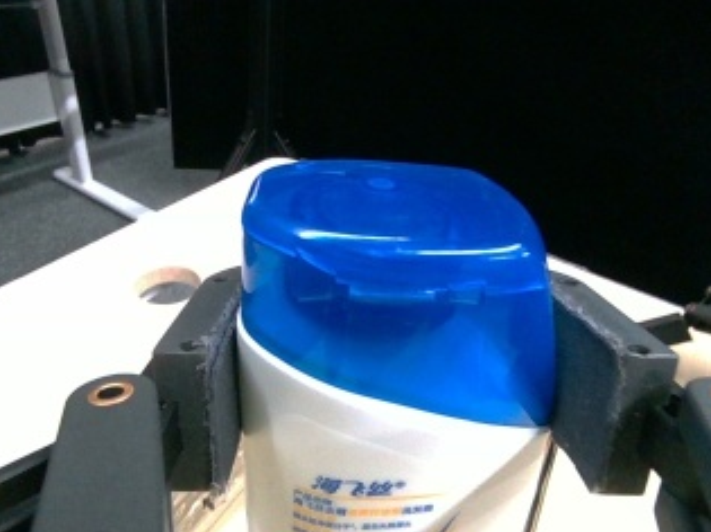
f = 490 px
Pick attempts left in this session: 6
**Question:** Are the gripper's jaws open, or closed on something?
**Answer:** closed on a bottle

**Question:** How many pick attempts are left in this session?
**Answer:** 6 pick attempts

**Question:** Length of the straight line joining the blue cap at (398, 278) and the spot at (132, 244)? Reply in plain English.
**Answer:** The blue cap at (398, 278) and the spot at (132, 244) sit about 390 millimeters from each other.

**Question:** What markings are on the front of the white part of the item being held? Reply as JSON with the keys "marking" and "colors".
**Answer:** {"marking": "printed text", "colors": ["blue", "orange"]}

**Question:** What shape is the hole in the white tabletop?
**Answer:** The hole in the tabletop is round.

